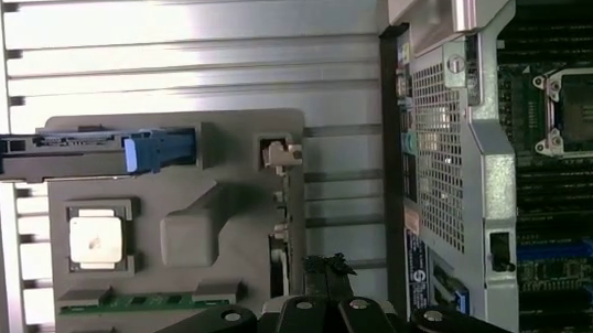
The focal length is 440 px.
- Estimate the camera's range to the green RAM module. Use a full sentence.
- The green RAM module sits 14.0 inches from the camera.
